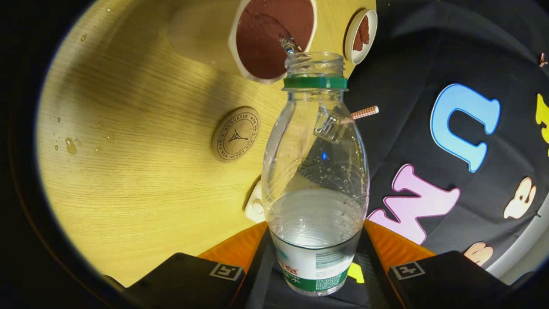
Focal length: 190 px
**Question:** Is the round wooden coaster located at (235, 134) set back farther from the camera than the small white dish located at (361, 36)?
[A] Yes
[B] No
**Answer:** B

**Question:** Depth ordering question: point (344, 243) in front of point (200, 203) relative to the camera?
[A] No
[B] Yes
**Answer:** B

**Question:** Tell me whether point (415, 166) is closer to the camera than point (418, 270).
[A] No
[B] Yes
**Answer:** A

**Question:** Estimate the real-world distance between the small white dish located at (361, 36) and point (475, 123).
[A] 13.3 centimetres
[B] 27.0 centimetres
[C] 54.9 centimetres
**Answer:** C

